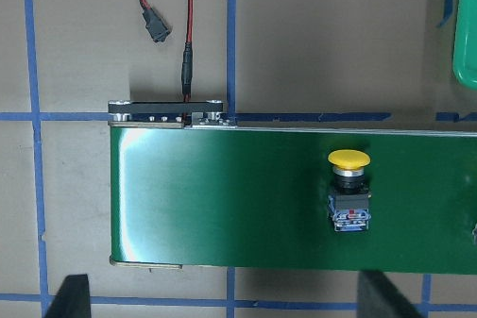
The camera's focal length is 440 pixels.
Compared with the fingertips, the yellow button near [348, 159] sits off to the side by 14.7 cm to the right.
